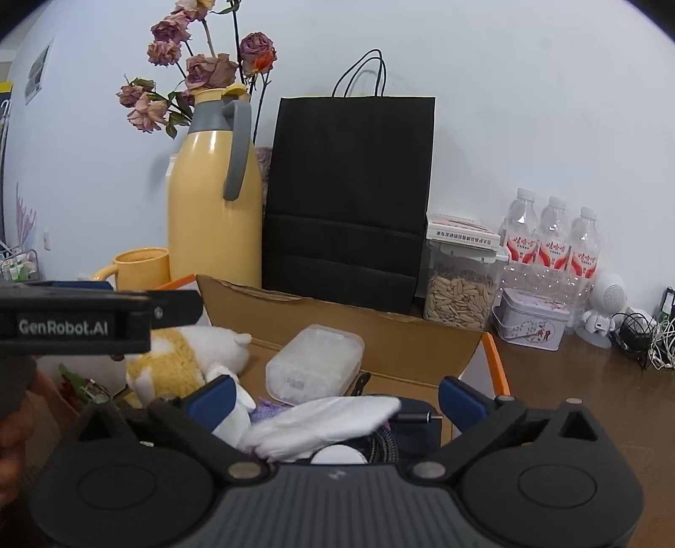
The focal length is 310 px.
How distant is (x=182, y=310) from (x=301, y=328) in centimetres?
18.5

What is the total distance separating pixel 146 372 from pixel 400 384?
0.754 feet

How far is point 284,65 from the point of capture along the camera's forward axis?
1.595 feet

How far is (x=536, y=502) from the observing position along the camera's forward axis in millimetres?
40

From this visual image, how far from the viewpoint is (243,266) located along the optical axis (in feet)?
1.33

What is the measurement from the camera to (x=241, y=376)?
0.29 m

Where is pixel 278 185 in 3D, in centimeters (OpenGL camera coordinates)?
(-9.5, 19.1, -47.2)

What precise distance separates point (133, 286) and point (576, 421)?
48.1 centimetres

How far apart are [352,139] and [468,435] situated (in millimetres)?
441

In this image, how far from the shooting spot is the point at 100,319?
3.10 inches

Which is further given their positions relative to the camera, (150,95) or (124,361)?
(150,95)

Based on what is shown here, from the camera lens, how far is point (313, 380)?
0.24m

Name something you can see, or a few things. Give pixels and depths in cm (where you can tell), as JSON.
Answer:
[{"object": "dark cable plug", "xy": [416, 418]}, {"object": "white cloth", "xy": [325, 422]}, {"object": "case", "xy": [317, 363], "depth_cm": 25.7}, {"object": "plush toy", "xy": [186, 358], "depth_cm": 22.1}]

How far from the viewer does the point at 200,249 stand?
0.37 meters

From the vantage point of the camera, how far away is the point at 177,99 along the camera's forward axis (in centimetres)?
43.2

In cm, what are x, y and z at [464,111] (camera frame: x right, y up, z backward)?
(21.7, 33.2, -43.1)

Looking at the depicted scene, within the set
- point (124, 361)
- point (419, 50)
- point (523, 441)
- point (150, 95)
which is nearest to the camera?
point (523, 441)

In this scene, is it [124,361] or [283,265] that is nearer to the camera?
[124,361]
